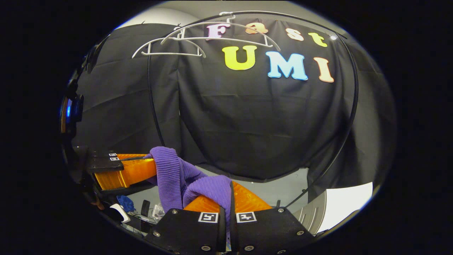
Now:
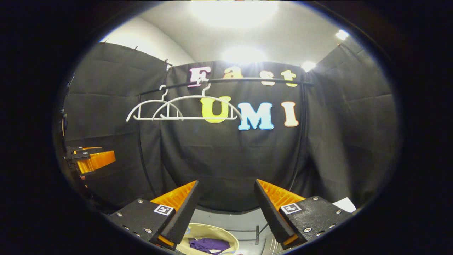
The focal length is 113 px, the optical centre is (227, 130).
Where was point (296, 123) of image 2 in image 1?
[332, 80]
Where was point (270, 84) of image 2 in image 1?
[299, 39]
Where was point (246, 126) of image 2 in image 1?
[277, 74]
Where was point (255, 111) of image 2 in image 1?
[286, 60]
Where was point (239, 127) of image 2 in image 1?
[269, 74]
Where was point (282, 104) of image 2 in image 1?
[315, 58]
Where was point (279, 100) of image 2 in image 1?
[311, 54]
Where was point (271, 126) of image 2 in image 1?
[305, 78]
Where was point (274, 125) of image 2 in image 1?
[308, 77]
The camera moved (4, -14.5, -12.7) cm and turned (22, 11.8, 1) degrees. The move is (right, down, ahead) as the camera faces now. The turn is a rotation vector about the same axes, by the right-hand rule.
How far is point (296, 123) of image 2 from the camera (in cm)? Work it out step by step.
Same point in image 1: (332, 80)
Lens distortion: too large to triangulate
Depth ≈ 100.5 cm
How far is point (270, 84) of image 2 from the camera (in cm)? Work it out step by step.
Same point in image 1: (299, 39)
Lens distortion: too large to triangulate
Depth ≈ 108.1 cm
